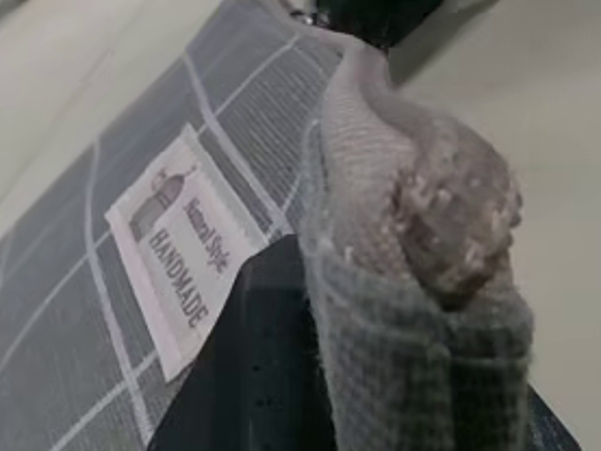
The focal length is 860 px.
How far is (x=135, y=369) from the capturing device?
14.7cm

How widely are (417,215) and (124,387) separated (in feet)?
0.33

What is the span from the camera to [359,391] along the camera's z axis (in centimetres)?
5.7

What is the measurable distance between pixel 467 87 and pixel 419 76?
0.02 metres

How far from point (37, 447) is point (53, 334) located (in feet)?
0.09

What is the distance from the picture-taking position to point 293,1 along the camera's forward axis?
0.975ft

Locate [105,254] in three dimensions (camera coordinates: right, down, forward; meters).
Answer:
(-0.041, 0.006, 0.178)

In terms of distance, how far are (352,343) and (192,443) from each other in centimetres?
1.8

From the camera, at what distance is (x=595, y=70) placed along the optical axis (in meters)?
0.18

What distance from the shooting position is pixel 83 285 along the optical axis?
0.18 m

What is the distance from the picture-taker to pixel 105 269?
0.574 feet

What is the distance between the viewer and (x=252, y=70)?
173mm

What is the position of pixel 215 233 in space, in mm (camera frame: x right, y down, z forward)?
(-15, 1, 149)

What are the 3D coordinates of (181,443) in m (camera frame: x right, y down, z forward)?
(-0.009, 0.017, 0.068)

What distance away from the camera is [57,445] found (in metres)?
0.15

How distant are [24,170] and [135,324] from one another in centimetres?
20.3

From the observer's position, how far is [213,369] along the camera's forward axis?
72mm

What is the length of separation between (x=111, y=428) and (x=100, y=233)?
5.3 centimetres
